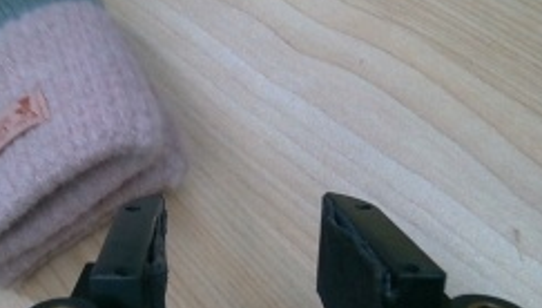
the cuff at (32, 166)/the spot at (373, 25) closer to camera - The cuff at (32, 166).
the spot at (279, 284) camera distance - 15.1 centimeters.
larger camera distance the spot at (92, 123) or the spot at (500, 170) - The spot at (500, 170).
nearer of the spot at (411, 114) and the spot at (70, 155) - The spot at (70, 155).
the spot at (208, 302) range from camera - 14.9 centimeters.
